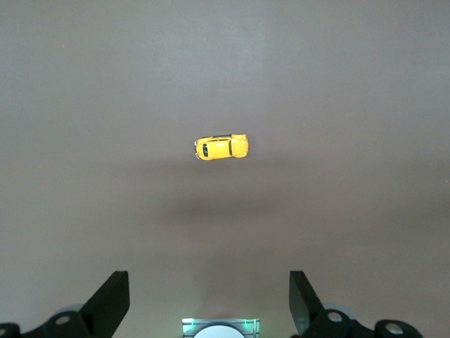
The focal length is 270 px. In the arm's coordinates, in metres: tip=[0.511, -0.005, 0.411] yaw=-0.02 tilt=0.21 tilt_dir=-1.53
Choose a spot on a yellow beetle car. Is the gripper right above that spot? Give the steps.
Yellow beetle car: pixel (222, 146)
Spot straight below the gripper: (218, 146)
Error right in the picture: about 0.007 m
Error up in the picture: about -0.001 m
Picture right, in the arm's axes = (cos(yaw), sin(yaw)) = (cos(-0.02), sin(-0.02)) = (1.000, -0.020)
Picture up, in the arm's axes = (-sin(yaw), cos(yaw)) = (0.020, 1.000)
Move = error right * picture right + error up * picture up = 0.007 * (1.000, -0.020) + (-0.001) * (0.020, 1.000) = (0.007, -0.001) m
Goal = tip + move = (0.511, -0.005) + (0.007, -0.001) = (0.518, -0.006) m
Distance to move = sqrt(0.007^2 + (-0.001)^2) = 0.007 m
Lined up (within 0.02 m)? 0.007 < 0.02, so yes
